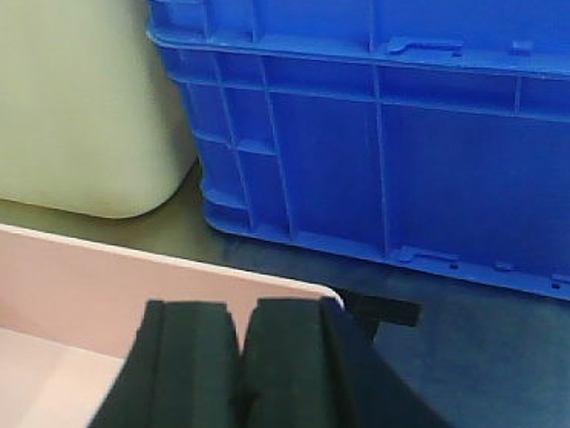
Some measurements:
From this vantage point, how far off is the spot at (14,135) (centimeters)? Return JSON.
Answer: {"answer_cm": 51.5}
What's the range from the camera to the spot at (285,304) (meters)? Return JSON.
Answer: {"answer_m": 0.117}
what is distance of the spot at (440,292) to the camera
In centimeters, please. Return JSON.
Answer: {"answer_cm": 48.3}
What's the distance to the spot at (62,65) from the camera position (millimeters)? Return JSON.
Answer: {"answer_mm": 450}
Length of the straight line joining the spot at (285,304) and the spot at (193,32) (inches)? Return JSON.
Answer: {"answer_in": 12.8}
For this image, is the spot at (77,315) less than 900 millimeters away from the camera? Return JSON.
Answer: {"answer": true}
